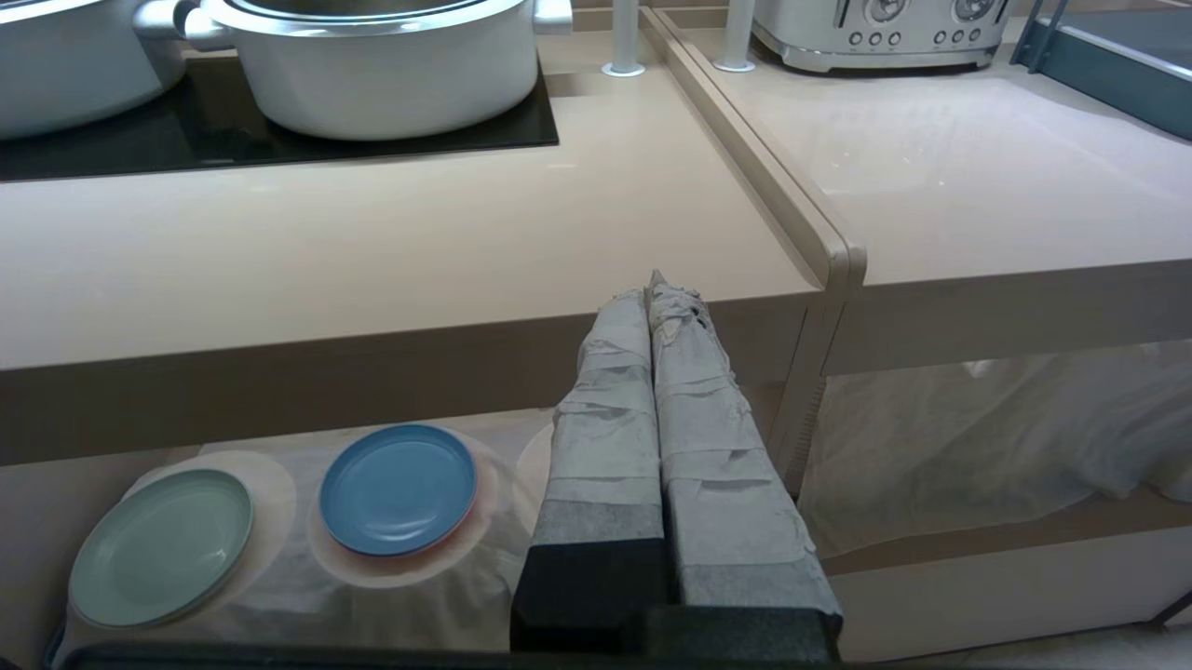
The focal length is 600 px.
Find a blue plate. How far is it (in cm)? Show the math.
Pixel: (399, 482)
Edges: (323, 516), (474, 465)
Size in the image = √((474 - 323)² + (516 - 465)²) = 159 px
Real size ≈ 19.0 cm
Depth = focal length · real size / size in the image = 600 · 19.0 / 159 = 71.7 cm
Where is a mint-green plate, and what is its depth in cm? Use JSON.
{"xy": [163, 547], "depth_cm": 71.9}
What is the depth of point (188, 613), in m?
0.663
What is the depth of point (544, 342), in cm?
41.5
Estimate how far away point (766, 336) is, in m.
0.447
